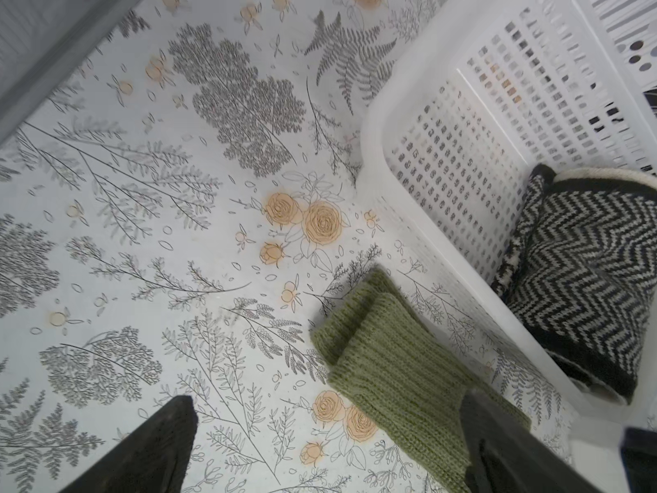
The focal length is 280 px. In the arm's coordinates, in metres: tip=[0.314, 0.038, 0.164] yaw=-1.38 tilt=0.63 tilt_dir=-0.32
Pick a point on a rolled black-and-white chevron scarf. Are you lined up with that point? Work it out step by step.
Rolled black-and-white chevron scarf: pixel (590, 272)
Going straight down, the gripper lands at: (262, 321)
Gap right in the picture ~ 0.291 m
Gap up in the picture ~ 0.040 m
Picture right, in the arm's axes = (cos(yaw), sin(yaw)) = (cos(-1.38), sin(-1.38)) = (0.190, -0.982)
Picture up, in the arm's axes = (-sin(yaw), cos(yaw)) = (0.982, 0.190)
Move = gap right * picture right + gap up * picture up = 0.291 * (0.190, -0.982) + 0.040 * (0.982, 0.190) = (0.095, -0.278) m
Goal = tip + move = (0.314, 0.038) + (0.095, -0.278) = (0.409, -0.240) m
Distance to move = sqrt(0.095**2 + (-0.278)**2) = 0.294 m
Lined up (within 0.02 m)? 0.294 >= 0.02, so no
